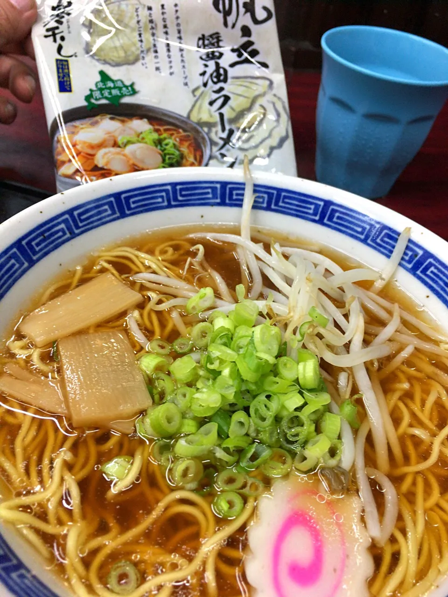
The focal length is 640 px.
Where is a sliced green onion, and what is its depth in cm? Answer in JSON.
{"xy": [198, 441], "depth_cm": 25.7}
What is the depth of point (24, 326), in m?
0.29
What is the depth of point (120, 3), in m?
0.37
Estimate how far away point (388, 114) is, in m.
0.35
